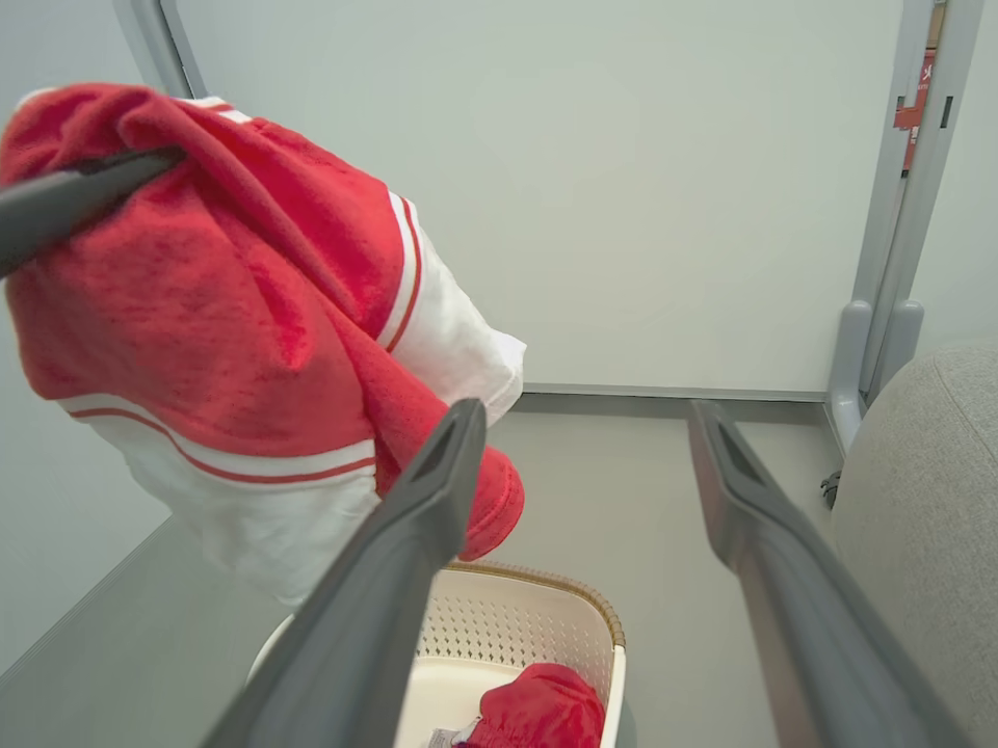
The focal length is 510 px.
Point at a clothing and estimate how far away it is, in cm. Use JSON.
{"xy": [257, 334], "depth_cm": 16.0}
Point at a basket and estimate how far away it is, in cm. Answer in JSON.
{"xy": [515, 616], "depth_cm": 50.9}
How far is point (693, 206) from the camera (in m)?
0.704
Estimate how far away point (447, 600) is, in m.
0.521
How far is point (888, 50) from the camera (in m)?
0.570
